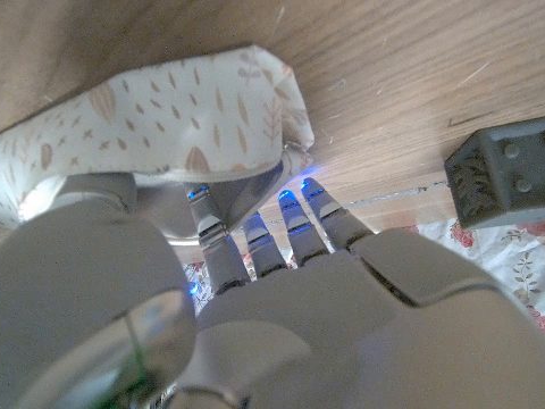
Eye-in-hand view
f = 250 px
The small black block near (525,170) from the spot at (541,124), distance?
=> 1.1 in.
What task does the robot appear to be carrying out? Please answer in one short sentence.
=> The robot appears to be grasping or handling a pale item with a leaf print.
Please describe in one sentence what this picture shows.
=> A grey robotic hand with blue light on its fingertips reaches towards a pale, leaf-patterned fabric-like item on a wooden surface, with a dark block to the right and floral material below.
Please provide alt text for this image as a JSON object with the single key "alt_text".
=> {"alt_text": "View from a robot's wrist of a grey mechanical hand beside a pale item with a brown leaf print, with a dark block nearby on a wood-grain surface."}
